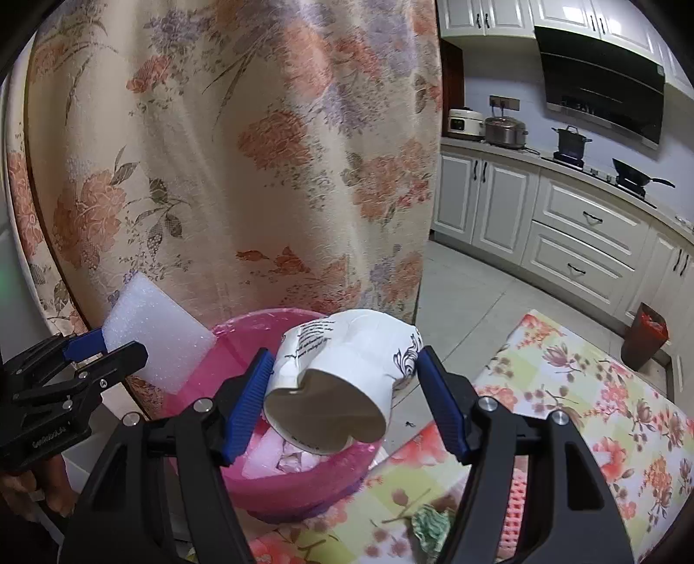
Tell which is farther away: the spot at (429,321) or the crushed paper cup @ (343,378).
1. the spot at (429,321)
2. the crushed paper cup @ (343,378)
Answer:
1
Tell which is farther away: the spot at (453,217) or the spot at (520,306).
1. the spot at (520,306)
2. the spot at (453,217)
Answer:
2
Tell which is farther away: the spot at (460,279) or the spot at (204,109).
1. the spot at (204,109)
2. the spot at (460,279)
Answer:
2
Tell which is farther away: the spot at (221,215) or the spot at (196,83).
1. the spot at (196,83)
2. the spot at (221,215)
Answer:
2
Between the crushed paper cup @ (343,378) and the spot at (520,306), what's the distance?
1. 1551 millimetres
2. 796 millimetres
Answer:
1
What distance separates the spot at (429,321) from the spot at (460,279)?
1. 208 millimetres
2. 441 millimetres
3. 98 millimetres
Answer:
2
